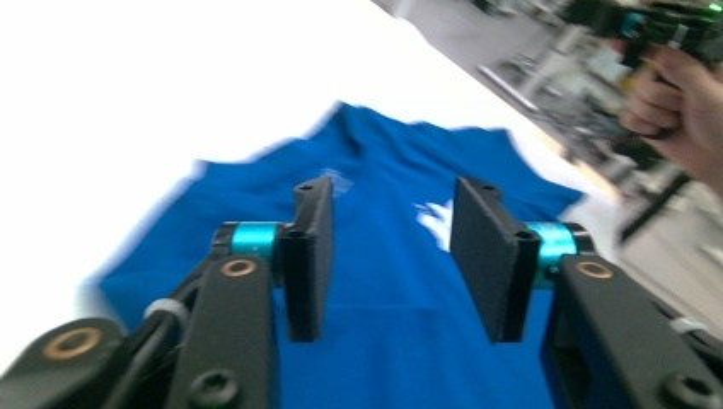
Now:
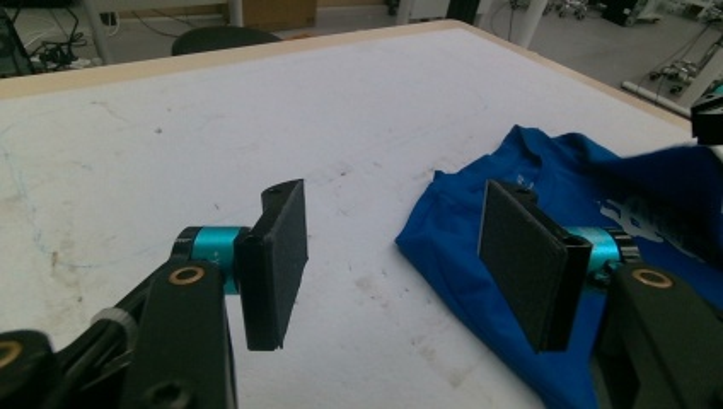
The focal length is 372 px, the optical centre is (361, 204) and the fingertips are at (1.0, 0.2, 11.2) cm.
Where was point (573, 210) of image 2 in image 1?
[390, 215]
